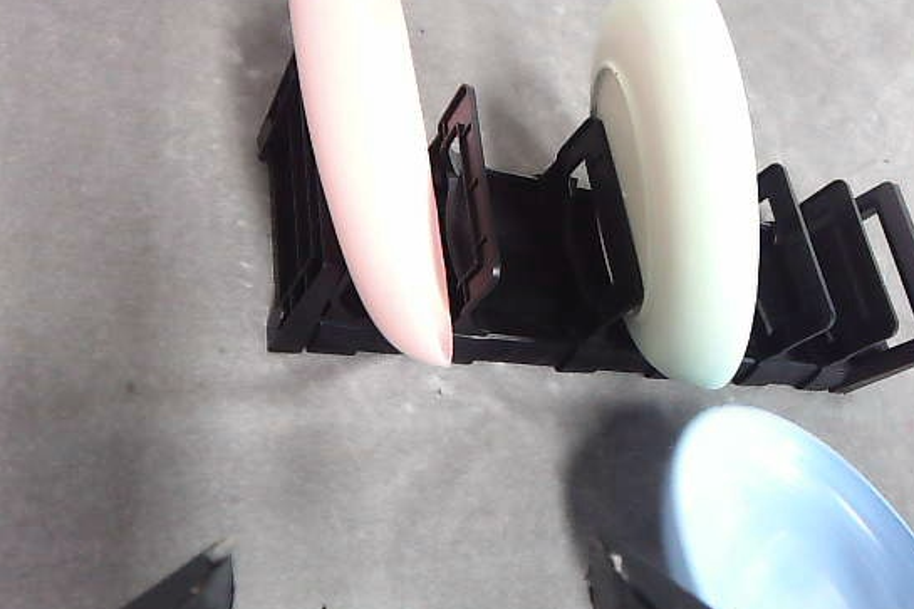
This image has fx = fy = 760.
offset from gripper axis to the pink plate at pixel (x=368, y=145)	left 1 in / up 2 in
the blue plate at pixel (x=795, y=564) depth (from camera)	15 in
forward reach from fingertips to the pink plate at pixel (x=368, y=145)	6 in
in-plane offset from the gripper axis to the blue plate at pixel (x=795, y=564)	right 7 in / down 6 in
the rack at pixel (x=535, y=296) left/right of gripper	right
